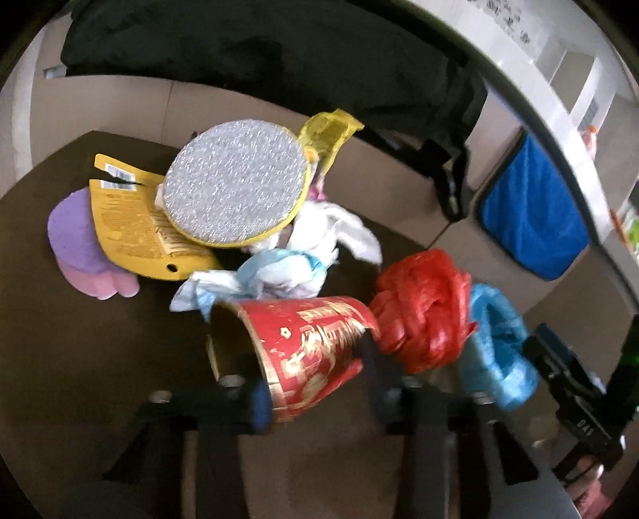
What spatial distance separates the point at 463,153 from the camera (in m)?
0.227

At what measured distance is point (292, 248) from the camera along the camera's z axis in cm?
16.0

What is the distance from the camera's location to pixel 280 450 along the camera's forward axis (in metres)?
0.112

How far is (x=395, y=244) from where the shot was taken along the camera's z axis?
12.62 inches

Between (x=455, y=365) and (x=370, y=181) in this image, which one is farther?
(x=370, y=181)

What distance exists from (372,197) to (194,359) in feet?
0.921

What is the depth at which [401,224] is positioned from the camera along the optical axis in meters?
0.339

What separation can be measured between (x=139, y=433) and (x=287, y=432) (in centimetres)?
9.3

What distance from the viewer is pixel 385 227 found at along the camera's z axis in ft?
1.110

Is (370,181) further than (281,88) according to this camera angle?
Yes

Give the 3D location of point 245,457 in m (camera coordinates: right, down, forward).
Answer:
(-0.041, 0.103, 0.101)

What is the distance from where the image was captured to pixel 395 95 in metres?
0.212

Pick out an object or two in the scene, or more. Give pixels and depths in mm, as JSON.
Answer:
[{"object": "red cup", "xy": [308, 343], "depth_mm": 101}]

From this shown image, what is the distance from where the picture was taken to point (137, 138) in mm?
248

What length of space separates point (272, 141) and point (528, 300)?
0.633m

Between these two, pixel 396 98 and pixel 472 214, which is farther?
pixel 472 214

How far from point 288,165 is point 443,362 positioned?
0.587 ft

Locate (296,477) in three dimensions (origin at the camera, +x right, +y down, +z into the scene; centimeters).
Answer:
(-1.4, 11.9, 10.3)
